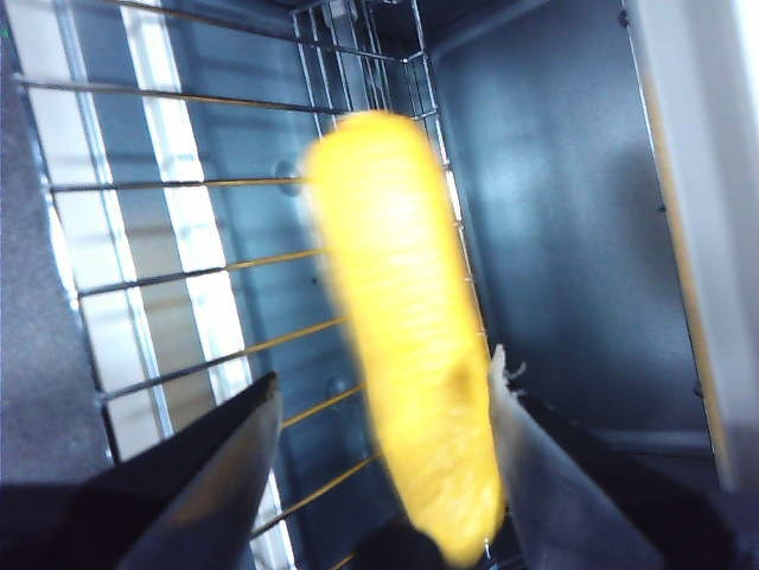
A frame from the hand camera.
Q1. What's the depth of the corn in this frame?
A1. 15.5 cm

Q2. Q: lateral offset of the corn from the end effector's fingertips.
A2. 0.6 cm to the right

